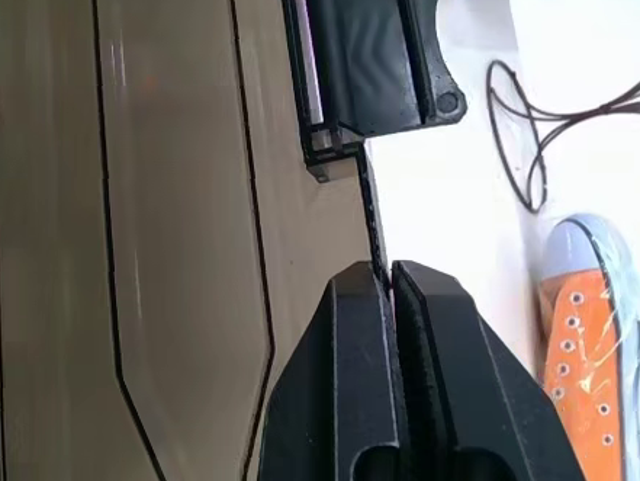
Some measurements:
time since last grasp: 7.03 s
Question: I'm wondering how far the point at <372, 47> is from pixel <314, 131>. Measure in millimetres.
Answer: 19 millimeters

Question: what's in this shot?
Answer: Black gripper fingers in front of a beige panel with dark lines, with a black plastic part, a dark looped cable and an orange piece with metal eyelets on the white surface beside it.

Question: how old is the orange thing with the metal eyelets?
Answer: can't tell from the photo

Question: Depth of pixel <295, 433> from the viewer? Measure in millimetres.
Answer: 64 millimeters

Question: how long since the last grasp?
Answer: 7.03 s

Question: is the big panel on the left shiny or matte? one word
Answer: shiny

Question: So is the point at <372, 47> further from the camera than 60 millimeters, would you say? (Y/N)
Answer: Y

Question: In this picture, how far from the camera is pixel <382, 427>? Measure in millimetres.
Answer: 62 millimeters

